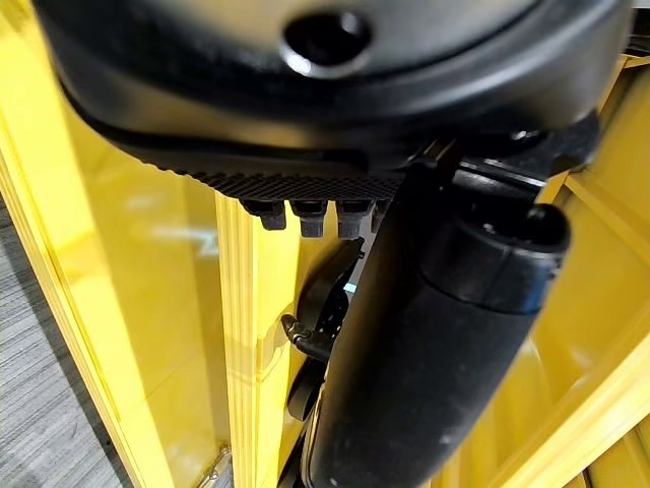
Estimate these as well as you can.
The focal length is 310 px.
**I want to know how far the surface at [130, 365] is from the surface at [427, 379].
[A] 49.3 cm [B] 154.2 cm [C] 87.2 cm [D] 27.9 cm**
[C]

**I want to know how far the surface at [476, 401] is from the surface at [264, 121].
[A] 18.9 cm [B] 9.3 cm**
[B]

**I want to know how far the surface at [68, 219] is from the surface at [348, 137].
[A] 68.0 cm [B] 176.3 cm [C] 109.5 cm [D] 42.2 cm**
[A]

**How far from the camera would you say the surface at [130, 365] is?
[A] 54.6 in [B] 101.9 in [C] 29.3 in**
[C]

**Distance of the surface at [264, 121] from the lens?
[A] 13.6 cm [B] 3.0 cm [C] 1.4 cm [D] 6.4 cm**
[D]

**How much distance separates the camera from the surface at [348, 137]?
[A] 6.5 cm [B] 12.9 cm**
[A]

